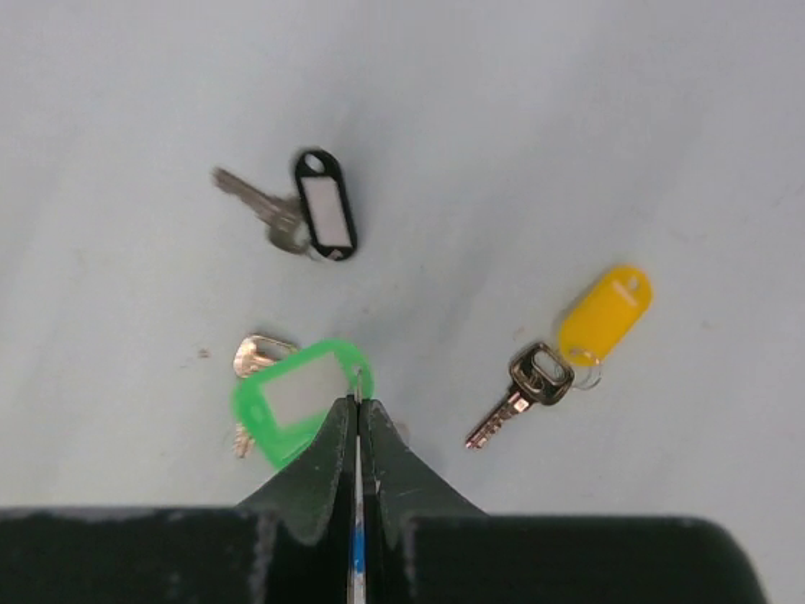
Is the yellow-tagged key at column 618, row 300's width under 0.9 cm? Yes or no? no
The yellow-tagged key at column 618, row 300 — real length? about 4.8 cm
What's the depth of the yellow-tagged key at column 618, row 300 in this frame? about 23.0 cm
